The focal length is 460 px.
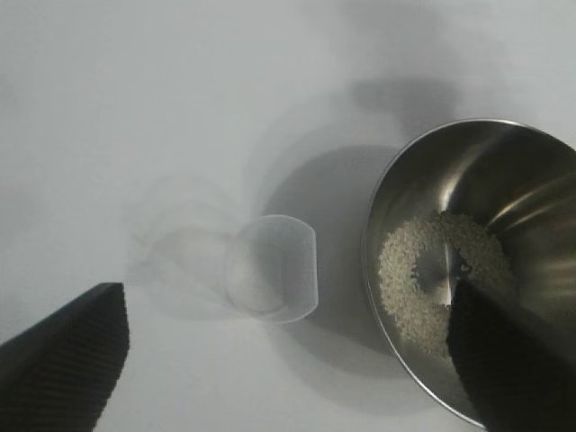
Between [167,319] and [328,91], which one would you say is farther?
[328,91]

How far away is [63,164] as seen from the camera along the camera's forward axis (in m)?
0.365

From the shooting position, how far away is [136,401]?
332 mm

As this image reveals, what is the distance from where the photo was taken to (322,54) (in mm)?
441

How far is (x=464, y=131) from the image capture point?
342 millimetres

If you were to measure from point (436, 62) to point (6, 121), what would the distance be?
1.265 feet

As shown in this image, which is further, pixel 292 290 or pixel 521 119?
pixel 521 119

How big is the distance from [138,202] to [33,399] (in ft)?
0.982

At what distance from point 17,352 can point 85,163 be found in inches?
12.26

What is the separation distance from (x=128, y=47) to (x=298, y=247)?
22.7 centimetres

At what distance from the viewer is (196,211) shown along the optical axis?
0.375 metres

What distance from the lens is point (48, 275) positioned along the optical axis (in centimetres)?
34.2

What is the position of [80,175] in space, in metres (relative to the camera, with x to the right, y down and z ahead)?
(-0.167, -0.022, 0.365)

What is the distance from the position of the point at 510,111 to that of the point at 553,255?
0.156 m

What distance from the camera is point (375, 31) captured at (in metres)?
0.462

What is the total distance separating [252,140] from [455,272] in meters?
0.208

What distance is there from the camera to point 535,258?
385mm

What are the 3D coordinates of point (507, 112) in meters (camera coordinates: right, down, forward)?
(0.208, -0.090, 0.457)

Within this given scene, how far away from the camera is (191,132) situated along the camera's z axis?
393 mm

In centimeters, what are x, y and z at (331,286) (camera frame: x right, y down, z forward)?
(3.1, 6.7, 38.0)
